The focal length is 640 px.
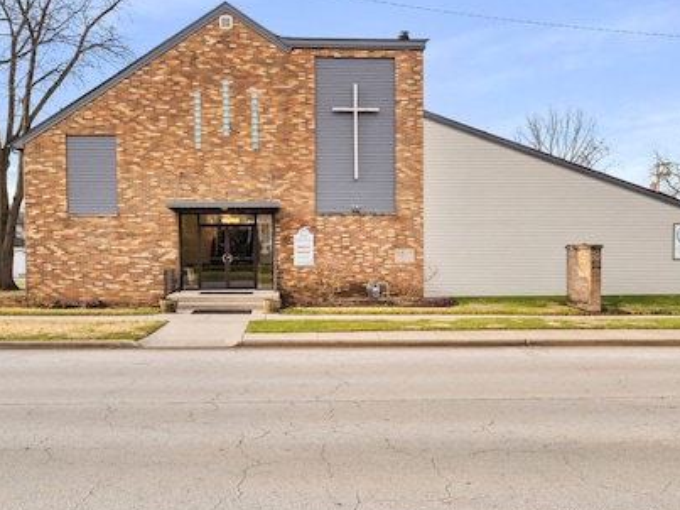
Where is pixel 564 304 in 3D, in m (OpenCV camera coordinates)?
(6.80, 1.49, 19.65)

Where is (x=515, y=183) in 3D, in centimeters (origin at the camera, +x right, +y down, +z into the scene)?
(600, -247, 2188)

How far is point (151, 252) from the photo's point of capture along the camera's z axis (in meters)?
19.6

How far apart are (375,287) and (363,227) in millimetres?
1924

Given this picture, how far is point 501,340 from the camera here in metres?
12.9

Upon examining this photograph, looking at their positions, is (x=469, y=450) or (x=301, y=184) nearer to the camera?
(x=469, y=450)

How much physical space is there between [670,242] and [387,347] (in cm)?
1443

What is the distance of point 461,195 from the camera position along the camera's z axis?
21630mm

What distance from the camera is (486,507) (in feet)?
15.3

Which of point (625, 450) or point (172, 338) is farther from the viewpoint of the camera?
point (172, 338)

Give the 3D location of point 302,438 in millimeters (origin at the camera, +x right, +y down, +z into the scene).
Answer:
(-362, 1771, 6363)

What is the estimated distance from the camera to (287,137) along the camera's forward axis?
1974 centimetres

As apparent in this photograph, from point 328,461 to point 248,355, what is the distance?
20.2 ft

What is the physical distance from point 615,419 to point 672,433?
0.64 meters

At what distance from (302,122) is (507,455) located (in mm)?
15322

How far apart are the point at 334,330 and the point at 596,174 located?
12.8m

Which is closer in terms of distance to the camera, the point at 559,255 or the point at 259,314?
the point at 259,314

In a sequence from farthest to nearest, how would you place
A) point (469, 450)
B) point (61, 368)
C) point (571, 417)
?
point (61, 368) > point (571, 417) > point (469, 450)

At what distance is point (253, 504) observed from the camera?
469cm

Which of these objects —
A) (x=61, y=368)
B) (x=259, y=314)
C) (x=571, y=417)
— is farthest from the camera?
(x=259, y=314)

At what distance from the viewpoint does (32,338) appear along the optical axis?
41.1ft

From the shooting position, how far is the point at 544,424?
6881 mm

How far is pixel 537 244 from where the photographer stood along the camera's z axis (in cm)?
2195
